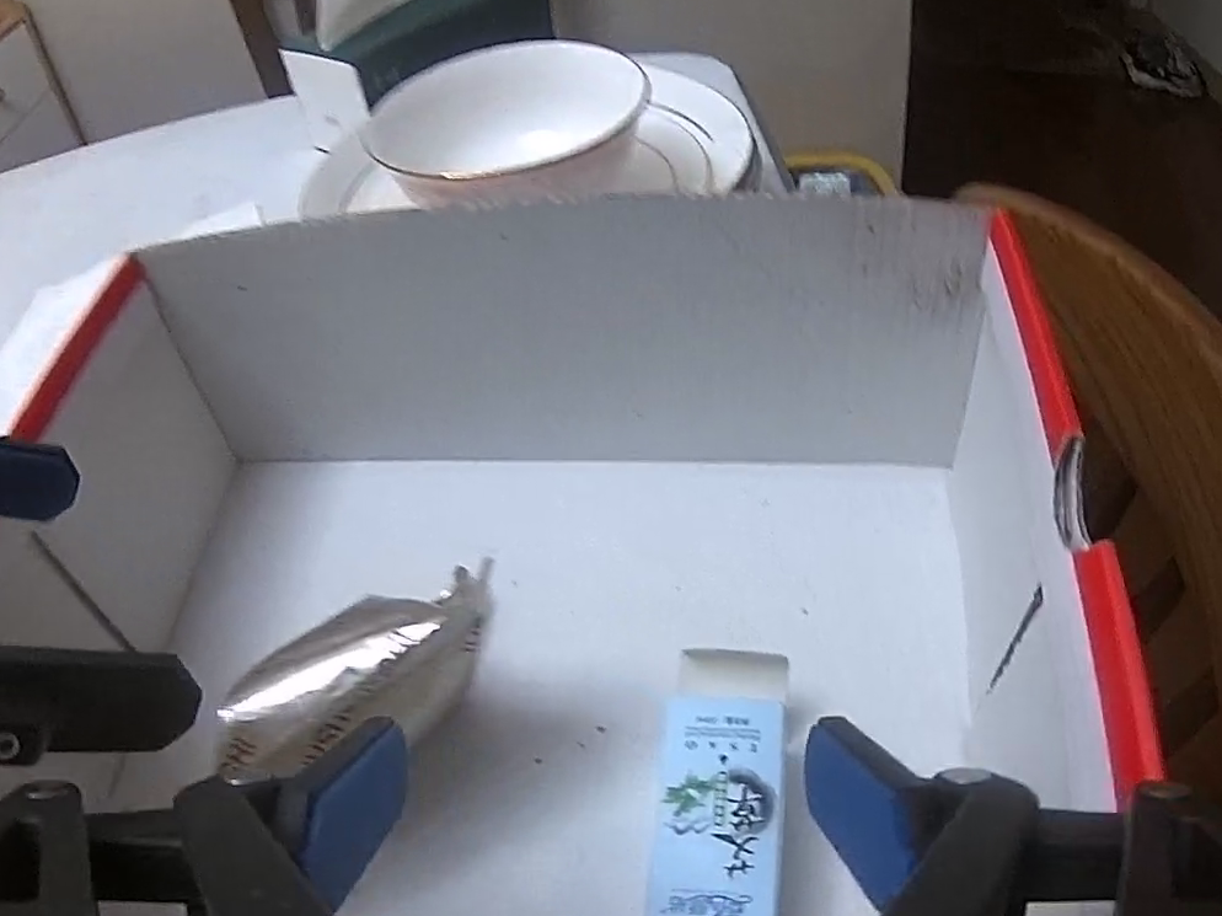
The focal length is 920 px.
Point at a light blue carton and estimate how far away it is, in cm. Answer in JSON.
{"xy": [722, 824], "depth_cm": 21.0}
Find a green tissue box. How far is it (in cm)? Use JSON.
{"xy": [432, 14], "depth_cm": 46.2}
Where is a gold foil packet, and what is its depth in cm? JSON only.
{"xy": [358, 664], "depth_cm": 21.9}
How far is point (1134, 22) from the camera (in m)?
2.19
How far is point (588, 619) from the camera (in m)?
0.29
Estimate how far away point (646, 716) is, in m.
0.27
